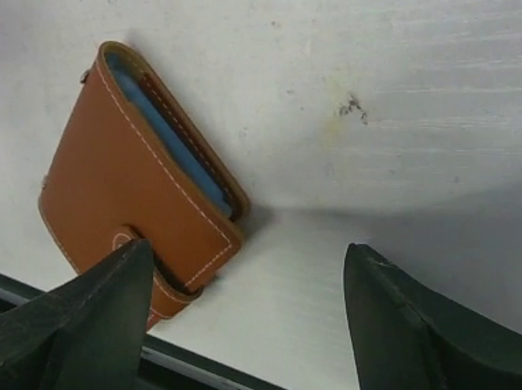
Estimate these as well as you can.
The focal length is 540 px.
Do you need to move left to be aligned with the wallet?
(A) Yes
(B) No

A

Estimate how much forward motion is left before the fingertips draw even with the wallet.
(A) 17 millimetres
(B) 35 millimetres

B

